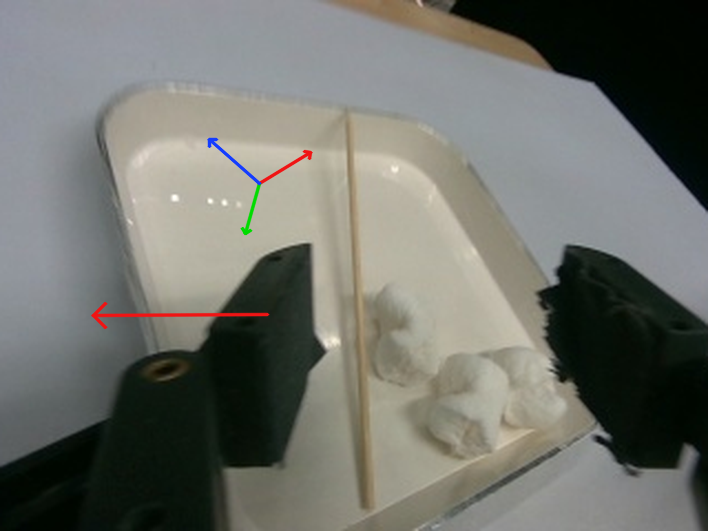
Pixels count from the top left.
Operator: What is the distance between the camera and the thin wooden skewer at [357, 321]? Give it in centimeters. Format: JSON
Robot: {"value_cm": 16.0}
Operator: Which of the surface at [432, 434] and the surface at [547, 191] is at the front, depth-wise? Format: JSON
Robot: {"value": "surface at [432, 434]"}
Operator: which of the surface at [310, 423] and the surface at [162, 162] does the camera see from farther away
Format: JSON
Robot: {"value": "surface at [162, 162]"}
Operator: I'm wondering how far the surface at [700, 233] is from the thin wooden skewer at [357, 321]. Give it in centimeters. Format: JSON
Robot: {"value_cm": 35.5}
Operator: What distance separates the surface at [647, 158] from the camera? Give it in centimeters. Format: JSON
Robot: {"value_cm": 42.1}
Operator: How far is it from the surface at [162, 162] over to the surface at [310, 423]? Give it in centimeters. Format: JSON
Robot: {"value_cm": 9.9}
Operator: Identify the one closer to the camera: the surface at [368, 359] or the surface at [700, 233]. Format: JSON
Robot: {"value": "surface at [368, 359]"}
